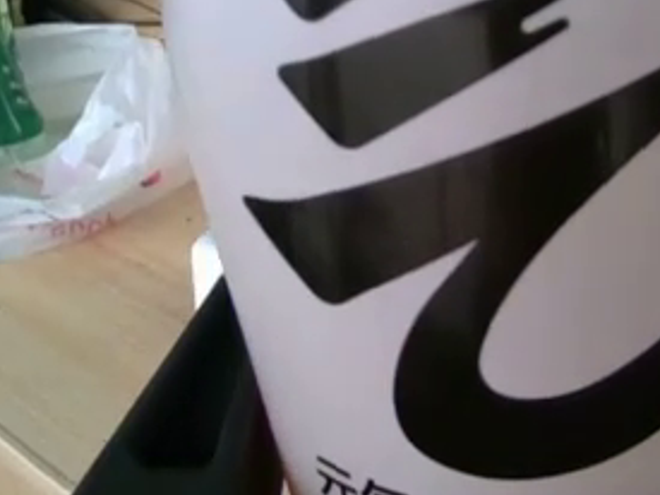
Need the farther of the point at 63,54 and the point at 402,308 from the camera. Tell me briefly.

The point at 63,54 is the farther one.

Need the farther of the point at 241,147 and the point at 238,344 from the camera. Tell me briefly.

The point at 238,344 is the farther one.

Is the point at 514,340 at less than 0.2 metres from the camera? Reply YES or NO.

YES

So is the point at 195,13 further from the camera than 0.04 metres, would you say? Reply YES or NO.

YES

